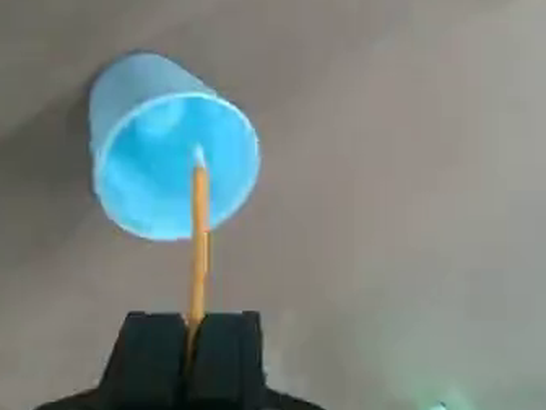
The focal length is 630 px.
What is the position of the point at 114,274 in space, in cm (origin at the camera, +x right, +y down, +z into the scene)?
(-10.2, 4.4, 40.2)

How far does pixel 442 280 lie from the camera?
0.545m

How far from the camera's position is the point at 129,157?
0.337 metres

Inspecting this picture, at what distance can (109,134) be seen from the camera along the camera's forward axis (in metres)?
0.262

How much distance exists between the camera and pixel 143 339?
5.19 inches

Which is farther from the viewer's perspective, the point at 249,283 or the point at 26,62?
the point at 249,283

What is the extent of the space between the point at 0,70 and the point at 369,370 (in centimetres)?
40.3

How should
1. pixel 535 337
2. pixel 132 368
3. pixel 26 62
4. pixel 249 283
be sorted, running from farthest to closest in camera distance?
pixel 535 337
pixel 249 283
pixel 26 62
pixel 132 368

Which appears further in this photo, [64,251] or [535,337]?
[535,337]

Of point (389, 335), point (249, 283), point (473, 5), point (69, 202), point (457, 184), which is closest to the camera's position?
point (69, 202)

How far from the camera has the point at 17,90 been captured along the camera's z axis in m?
0.315

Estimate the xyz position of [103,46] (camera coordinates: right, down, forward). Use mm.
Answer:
(-90, -84, 321)

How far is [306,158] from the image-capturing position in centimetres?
41.7

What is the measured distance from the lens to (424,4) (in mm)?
391

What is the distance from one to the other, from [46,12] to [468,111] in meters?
0.298

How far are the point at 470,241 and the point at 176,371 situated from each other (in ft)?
1.473

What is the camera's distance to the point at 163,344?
131mm

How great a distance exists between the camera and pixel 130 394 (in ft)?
0.372

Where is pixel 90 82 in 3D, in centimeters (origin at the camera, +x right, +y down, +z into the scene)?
(-9.8, -6.6, 32.9)

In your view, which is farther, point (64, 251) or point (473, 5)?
point (473, 5)

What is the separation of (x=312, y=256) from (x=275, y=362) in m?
0.102

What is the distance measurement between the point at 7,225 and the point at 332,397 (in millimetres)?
334

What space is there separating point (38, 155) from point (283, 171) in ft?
0.513
